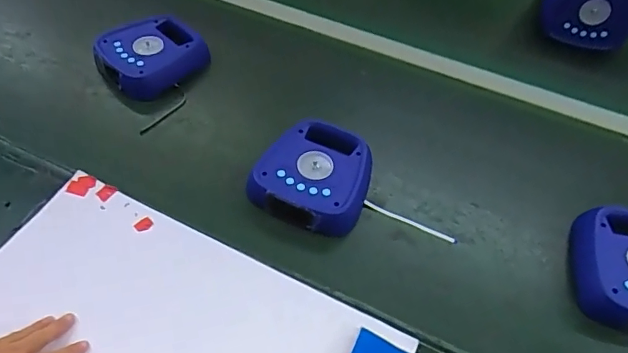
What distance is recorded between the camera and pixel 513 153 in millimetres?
870

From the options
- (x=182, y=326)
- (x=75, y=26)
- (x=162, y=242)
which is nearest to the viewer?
(x=182, y=326)

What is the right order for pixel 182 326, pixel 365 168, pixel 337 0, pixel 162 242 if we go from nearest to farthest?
1. pixel 182 326
2. pixel 162 242
3. pixel 365 168
4. pixel 337 0

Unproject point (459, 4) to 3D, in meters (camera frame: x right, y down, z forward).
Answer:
(0.381, -0.451, 1.248)

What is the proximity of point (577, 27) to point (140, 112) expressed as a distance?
0.788 metres

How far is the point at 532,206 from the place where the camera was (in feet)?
2.830

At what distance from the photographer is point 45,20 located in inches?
42.01

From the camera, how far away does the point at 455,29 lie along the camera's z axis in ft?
4.321

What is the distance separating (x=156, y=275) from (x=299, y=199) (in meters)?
0.208

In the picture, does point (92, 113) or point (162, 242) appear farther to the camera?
point (92, 113)

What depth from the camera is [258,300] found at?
1.907 feet

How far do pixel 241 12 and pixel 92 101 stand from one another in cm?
33.3

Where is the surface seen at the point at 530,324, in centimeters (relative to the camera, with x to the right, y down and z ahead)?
(27.7, 18.9, 60.9)

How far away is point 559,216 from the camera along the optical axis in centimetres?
84.7

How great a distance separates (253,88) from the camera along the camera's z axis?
0.832 metres

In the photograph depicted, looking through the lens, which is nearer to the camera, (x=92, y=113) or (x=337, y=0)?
(x=92, y=113)

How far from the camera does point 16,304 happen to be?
1.851 feet

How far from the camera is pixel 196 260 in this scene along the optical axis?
612 millimetres

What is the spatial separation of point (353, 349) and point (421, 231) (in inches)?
7.72

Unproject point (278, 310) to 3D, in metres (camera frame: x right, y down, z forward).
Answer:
(-0.043, 0.161, 0.576)

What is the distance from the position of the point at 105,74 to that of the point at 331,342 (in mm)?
560

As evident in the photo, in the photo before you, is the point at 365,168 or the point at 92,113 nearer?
the point at 365,168

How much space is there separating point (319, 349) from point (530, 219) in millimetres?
512
